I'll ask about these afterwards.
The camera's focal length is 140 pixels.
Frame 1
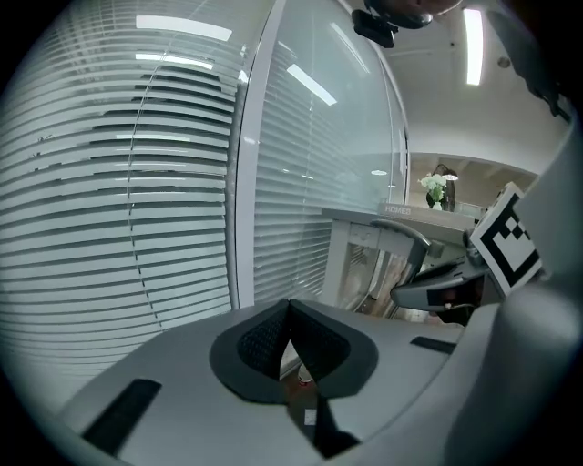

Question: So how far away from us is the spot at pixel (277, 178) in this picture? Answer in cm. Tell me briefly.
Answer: Roughly 26.8 centimetres.

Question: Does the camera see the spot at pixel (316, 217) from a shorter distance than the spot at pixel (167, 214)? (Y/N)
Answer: N

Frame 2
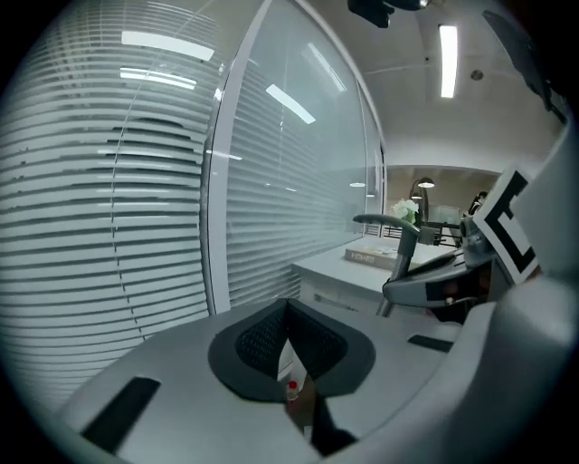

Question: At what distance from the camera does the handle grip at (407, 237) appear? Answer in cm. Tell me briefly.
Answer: I'd estimate 12.5 centimetres.

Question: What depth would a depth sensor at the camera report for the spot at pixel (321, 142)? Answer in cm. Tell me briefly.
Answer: Close to 46.7 centimetres.

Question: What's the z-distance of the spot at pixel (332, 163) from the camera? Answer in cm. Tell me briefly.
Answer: Around 54.1 centimetres.

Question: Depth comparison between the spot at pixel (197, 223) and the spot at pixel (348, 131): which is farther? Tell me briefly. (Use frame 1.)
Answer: The more distant is the spot at pixel (348, 131).

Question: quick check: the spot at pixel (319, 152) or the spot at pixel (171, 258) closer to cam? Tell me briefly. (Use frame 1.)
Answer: It looks like the spot at pixel (171, 258) is nearer.

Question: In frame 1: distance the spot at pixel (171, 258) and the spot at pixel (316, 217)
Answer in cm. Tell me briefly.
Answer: Approximately 33.6 centimetres.

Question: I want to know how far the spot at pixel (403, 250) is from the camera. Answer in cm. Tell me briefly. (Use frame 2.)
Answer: It's about 12.9 centimetres away.

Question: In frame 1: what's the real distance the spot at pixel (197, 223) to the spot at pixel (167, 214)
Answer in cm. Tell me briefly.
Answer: Roughly 4.5 centimetres in a straight line.

